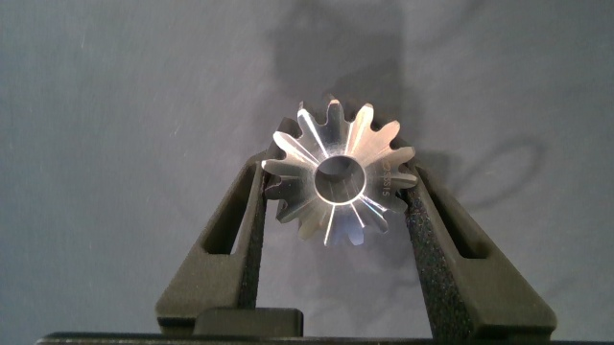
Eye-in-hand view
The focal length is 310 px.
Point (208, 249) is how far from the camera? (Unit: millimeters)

As far as I can tell, point (208, 249) is 78 millimeters from the camera.

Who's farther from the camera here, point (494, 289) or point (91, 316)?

When point (494, 289) and point (91, 316) are compared by camera distance, the farther is point (91, 316).

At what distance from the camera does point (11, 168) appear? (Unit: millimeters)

In this image, the depth of point (11, 168) is roughly 184 millimeters.

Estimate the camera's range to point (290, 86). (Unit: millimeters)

The distance between the camera and point (290, 86) comes out to 157 millimeters.

